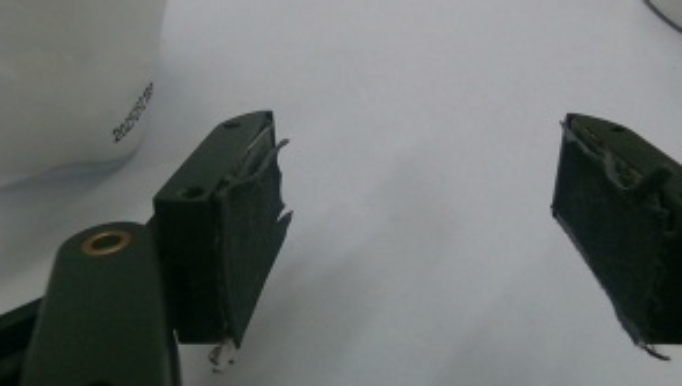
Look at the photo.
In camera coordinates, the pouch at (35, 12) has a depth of 9.6 cm.
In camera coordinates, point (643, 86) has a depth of 20.8 cm.
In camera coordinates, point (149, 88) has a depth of 13.6 cm.
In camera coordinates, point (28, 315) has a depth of 7.1 cm.
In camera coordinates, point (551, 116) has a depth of 18.2 cm.
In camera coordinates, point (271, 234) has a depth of 10.0 cm.
